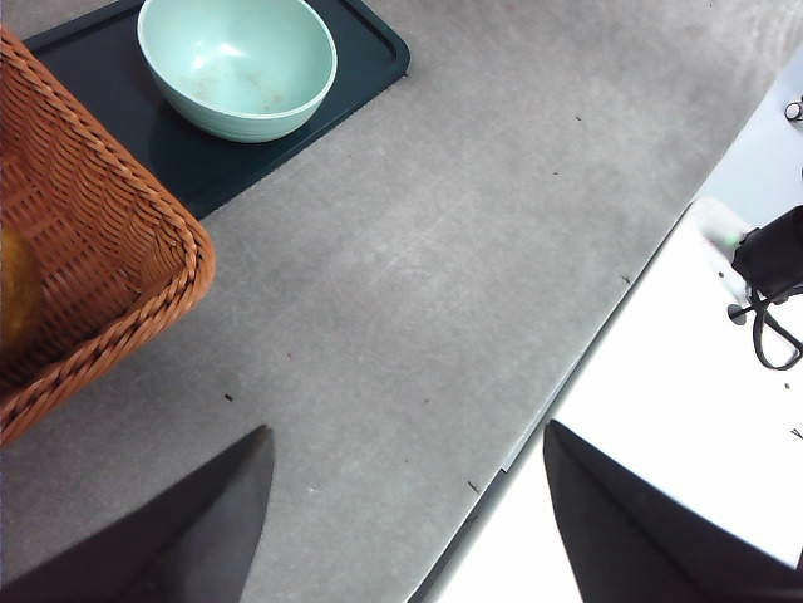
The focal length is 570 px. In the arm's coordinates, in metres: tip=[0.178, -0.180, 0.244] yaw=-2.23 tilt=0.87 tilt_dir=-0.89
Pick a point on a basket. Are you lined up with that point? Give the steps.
Basket: at (127, 258)
Going straight down, the gripper lands at: (309, 539)
Offset right in the picture ≈ -0.117 m
Offset up in the picture ≈ 0.143 m
Picture right, in the arm's axes = (cos(yaw), sin(yaw)) = (cos(-2.23), sin(-2.23)) = (-0.612, -0.790)
Picture up, in the arm's axes = (-sin(yaw), cos(yaw)) = (0.790, -0.612)
Move = offset right · picture right + offset up · picture up = -0.117 · (-0.612, -0.790) + 0.143 · (0.790, -0.612) = (0.185, 0.005) m
New position = tip + move = (0.178, -0.180) + (0.185, 0.005) = (0.363, -0.175) m
Distance to move = √(0.185² + 0.005²) = 0.185 m
Lined up (within 0.02 m)? 0.185 ≥ 0.02, so no
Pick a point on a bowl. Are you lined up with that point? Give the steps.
Bowl: at (246, 68)
Going straight down, the gripper lands at: (309, 539)
Offset right in the picture ≈ -0.073 m
Offset up in the picture ≈ 0.315 m
Picture right, in the arm's axes = (cos(yaw), sin(yaw)) = (cos(-2.23), sin(-2.23)) = (-0.612, -0.790)
Picture up, in the arm's axes = (-sin(yaw), cos(yaw)) = (0.790, -0.612)
Move = offset right · picture right + offset up · picture up = -0.073 · (-0.612, -0.790) + 0.315 · (0.790, -0.612) = (0.294, -0.135) m
New position = tip + move = (0.178, -0.180) + (0.294, -0.135) = (0.472, -0.315) m
Distance to move = √(0.294² + (-0.135)²) = 0.324 m
Lined up (within 0.02 m)? 0.324 ≥ 0.02, so no
